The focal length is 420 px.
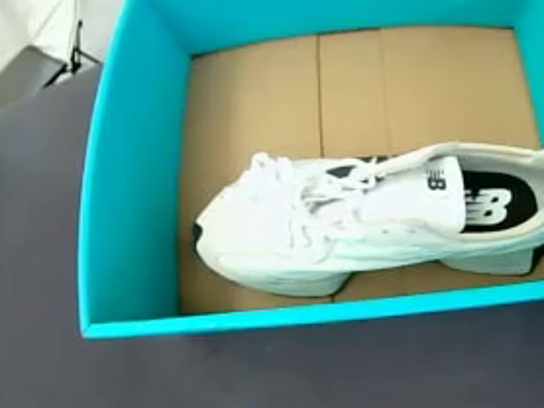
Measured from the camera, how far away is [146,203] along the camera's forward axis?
0.346 m

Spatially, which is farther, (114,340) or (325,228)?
(114,340)

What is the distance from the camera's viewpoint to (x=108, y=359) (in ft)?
1.280

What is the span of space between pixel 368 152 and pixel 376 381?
0.204m

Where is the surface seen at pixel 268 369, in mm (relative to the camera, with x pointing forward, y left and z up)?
(344, 8, -143)

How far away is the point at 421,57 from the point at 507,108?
101mm

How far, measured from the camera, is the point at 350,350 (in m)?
0.329

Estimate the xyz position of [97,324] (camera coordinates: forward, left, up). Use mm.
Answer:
(244, 117, -70)

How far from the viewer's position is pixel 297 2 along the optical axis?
1.220 feet

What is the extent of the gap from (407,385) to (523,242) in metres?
0.160

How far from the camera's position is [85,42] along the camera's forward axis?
1.728m

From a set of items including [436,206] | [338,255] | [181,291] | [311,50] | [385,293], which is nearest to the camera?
[436,206]

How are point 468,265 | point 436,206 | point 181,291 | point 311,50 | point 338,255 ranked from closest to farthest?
point 436,206
point 338,255
point 468,265
point 181,291
point 311,50

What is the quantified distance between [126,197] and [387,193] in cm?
20.0

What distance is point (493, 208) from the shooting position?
0.924 feet

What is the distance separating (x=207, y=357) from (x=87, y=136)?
30.3 centimetres

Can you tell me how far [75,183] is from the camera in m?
0.460

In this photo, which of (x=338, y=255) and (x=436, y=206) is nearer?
(x=436, y=206)

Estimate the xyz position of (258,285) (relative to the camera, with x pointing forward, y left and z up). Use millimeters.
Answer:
(316, 11, -62)

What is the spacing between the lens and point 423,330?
1.039 ft

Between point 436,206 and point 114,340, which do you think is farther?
point 114,340

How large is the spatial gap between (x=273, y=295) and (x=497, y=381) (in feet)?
0.689

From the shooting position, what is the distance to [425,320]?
318 millimetres
